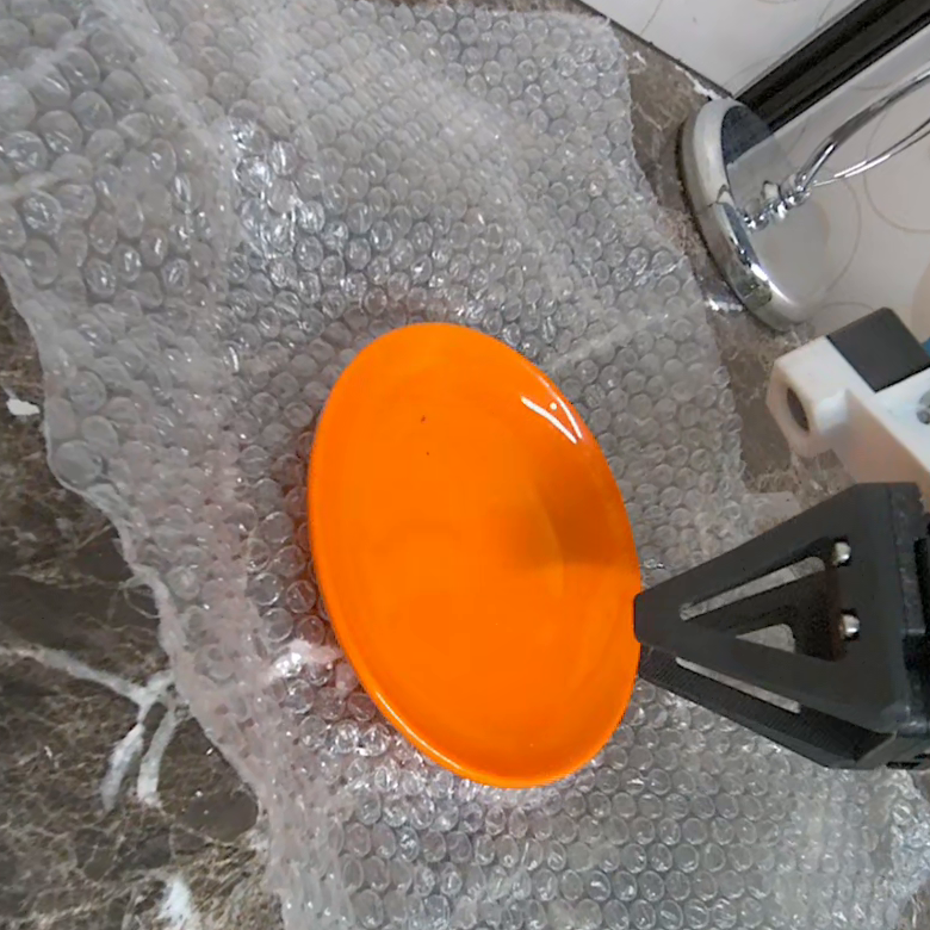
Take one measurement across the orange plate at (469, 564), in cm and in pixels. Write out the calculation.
True span ≈ 15.0 cm
Edges: (398, 329), (549, 783)
Span in pixels = √((549 − 398)² + (783 − 329)²) = 478 px
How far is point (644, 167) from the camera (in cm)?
46.6
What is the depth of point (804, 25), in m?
0.59
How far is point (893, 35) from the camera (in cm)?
57.8
